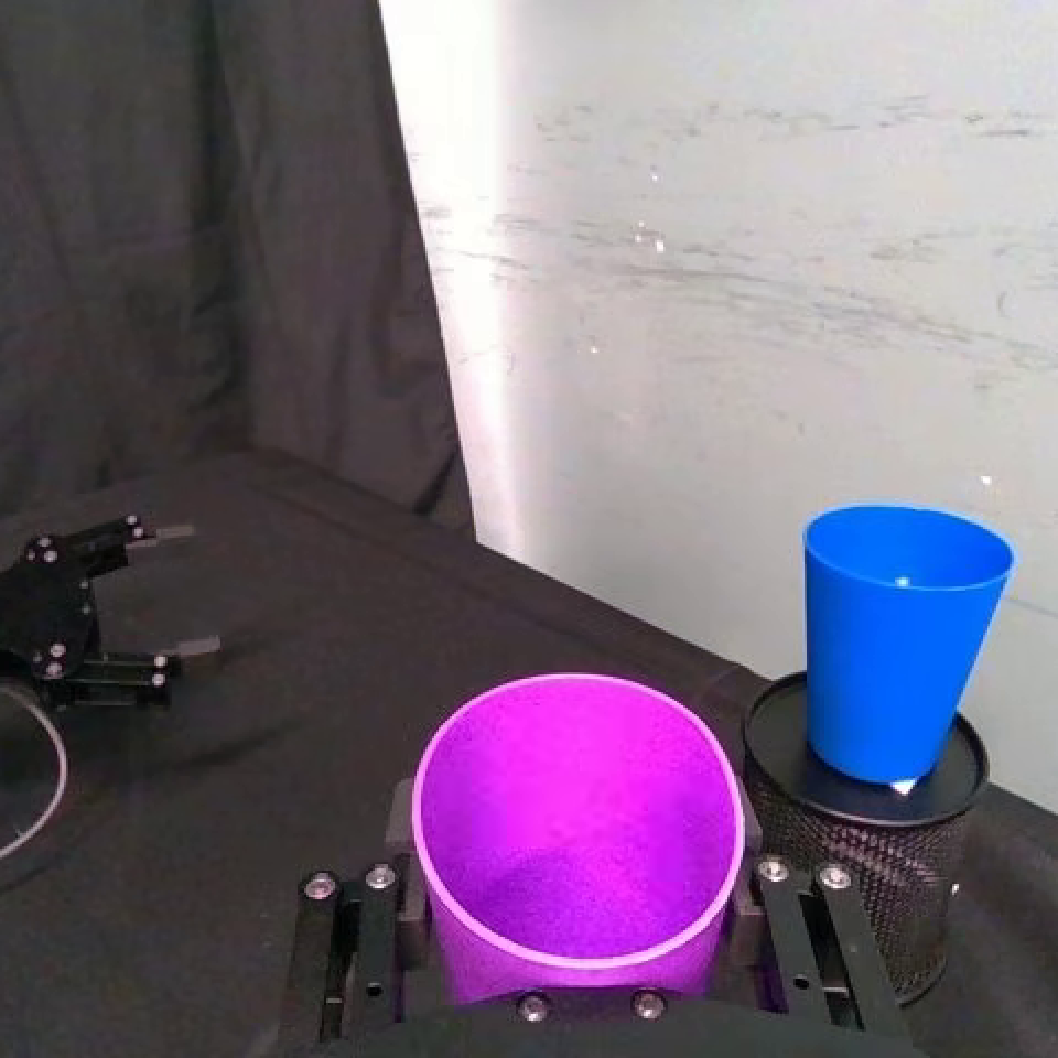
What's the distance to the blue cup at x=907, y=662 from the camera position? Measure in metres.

0.267m

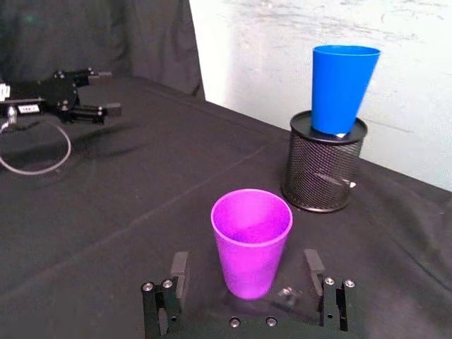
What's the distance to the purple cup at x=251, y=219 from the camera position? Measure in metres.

0.253m

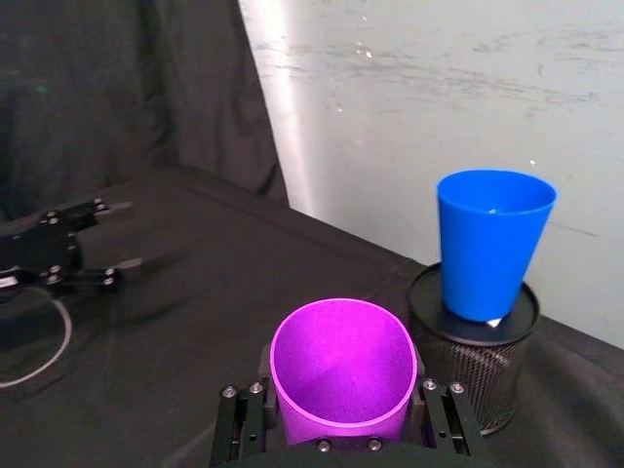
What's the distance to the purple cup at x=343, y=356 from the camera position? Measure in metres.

0.169m

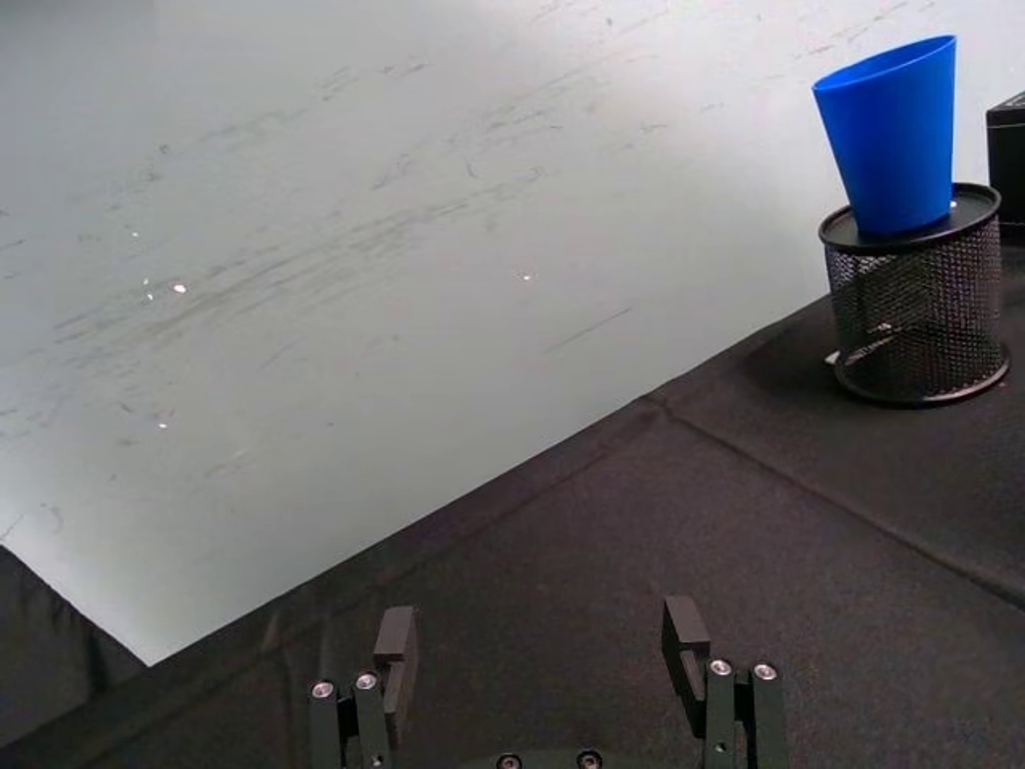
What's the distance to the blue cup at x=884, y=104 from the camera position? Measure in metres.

0.295m

